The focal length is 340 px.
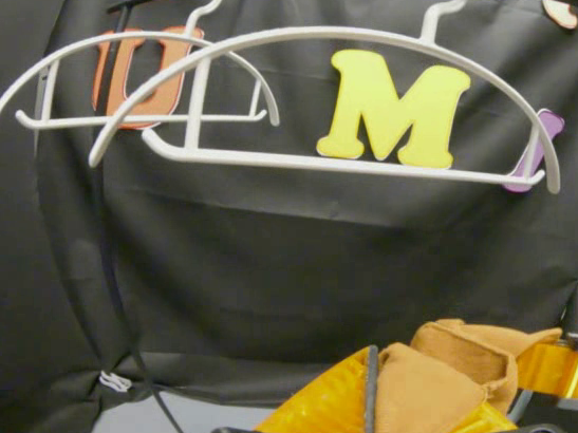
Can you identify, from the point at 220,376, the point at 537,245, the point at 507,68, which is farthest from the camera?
the point at 220,376

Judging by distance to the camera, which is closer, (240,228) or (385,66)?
(385,66)

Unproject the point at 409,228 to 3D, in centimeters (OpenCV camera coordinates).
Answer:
(29.0, 3.5, 79.4)

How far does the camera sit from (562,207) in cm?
72.4

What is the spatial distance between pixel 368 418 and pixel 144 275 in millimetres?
943

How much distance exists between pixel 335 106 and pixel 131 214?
1.966 ft

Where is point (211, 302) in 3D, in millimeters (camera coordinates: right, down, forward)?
(-228, 266, 916)

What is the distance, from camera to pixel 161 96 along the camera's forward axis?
2.392 ft

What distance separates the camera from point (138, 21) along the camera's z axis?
690mm

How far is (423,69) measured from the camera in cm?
68.5

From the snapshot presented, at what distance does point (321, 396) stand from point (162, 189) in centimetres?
79.1

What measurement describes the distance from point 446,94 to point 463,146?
0.495 feet

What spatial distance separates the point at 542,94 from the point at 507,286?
0.633 metres

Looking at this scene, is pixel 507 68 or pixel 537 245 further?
pixel 537 245

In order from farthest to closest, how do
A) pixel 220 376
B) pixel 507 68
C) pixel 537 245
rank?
1. pixel 220 376
2. pixel 537 245
3. pixel 507 68

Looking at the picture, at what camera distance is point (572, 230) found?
73.9 centimetres

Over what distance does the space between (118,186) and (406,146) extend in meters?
0.732

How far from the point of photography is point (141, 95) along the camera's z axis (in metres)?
0.150

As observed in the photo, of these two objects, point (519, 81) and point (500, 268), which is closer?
point (519, 81)

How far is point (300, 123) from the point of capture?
2.471 feet

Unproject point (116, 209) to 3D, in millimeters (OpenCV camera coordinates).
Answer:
(-473, -14, 833)

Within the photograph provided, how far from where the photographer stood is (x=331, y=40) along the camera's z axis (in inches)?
27.01

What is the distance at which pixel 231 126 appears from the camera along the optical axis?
767mm
